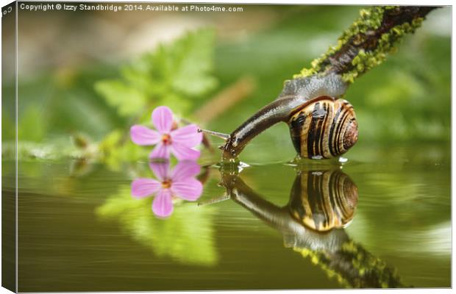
Prompt: how far is the mossy branch @ (368, 41) from the snail shell @ (323, 128) in real life
Tell me briefly.
Response: roughly 3.0 cm

Prompt: Determine the distance from point (79, 229) to point (43, 103). Tell me briefly.
Response: Close to 5.0 cm.

Prompt: Is the mossy branch @ (368, 41) less than 10 cm out from the lens?
Response: no

Prompt: I want to know how far the snail shell @ (323, 128) is from the camera. Tell me briefly.
Response: Around 31.7 cm.

Prompt: Give me the direct distance from point (203, 158) to point (193, 242). Tell me briefly.
Response: Roughly 4.2 cm.

